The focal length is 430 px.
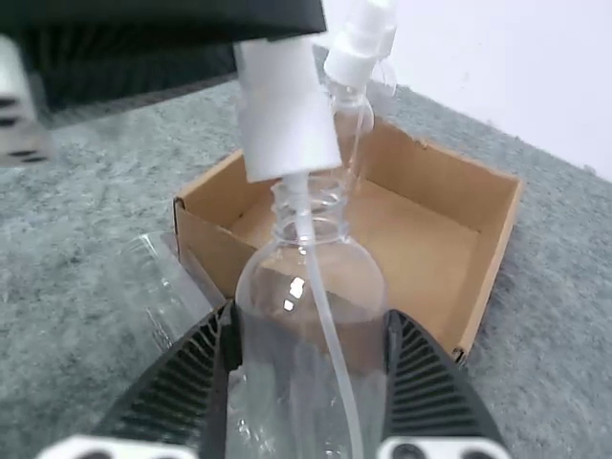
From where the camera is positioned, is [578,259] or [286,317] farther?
[578,259]

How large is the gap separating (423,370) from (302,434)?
0.143 feet

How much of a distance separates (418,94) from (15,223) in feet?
1.31

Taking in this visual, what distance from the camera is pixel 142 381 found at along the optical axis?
9.6 centimetres

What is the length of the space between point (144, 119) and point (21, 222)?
0.442 feet

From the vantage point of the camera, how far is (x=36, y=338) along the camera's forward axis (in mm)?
211

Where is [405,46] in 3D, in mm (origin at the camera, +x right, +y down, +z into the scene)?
(111, -197, 464)

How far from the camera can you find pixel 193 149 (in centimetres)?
33.4

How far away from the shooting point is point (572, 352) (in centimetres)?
26.0

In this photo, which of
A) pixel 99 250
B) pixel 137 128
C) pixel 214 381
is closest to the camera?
pixel 214 381

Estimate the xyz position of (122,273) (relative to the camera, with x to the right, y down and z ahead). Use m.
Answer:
(-0.100, 0.024, 0.240)

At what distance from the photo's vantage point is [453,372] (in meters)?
0.10

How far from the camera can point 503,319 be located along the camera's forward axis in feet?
0.89

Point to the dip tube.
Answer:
[320,286]

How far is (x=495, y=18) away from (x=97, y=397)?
44.2 centimetres

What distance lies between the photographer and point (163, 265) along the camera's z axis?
0.804 ft

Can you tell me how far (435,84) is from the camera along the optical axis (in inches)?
18.39

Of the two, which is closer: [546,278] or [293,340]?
[293,340]
